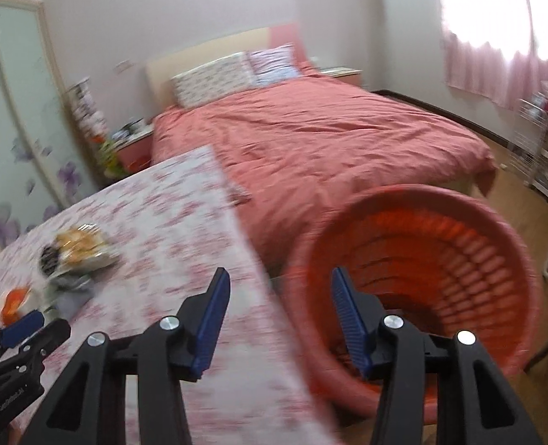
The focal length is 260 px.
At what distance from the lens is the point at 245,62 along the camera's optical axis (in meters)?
1.97

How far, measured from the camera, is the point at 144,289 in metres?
0.26

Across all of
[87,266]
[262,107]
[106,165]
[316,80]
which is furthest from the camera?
[106,165]

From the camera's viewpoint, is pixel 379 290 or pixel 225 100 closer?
pixel 379 290

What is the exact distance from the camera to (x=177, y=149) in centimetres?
130.0

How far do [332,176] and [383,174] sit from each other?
166 millimetres

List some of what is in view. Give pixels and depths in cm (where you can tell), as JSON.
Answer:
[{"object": "cup", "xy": [14, 305]}, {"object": "salmon-pink cover", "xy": [324, 139], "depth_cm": 100.1}]

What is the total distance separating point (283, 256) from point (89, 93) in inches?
92.44

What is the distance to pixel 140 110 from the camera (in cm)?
207.2

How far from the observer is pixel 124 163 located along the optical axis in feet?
6.44

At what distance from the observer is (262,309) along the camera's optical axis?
219mm

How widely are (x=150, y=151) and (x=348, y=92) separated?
1654mm

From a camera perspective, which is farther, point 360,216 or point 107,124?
point 107,124

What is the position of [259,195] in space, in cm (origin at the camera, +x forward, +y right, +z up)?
(76.9, -4.2, 8.1)

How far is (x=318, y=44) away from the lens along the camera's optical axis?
222.9cm

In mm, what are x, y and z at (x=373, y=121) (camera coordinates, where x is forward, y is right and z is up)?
(1070, 462, 468)

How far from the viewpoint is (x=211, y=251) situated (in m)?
0.28

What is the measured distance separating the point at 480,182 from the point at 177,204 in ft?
4.20
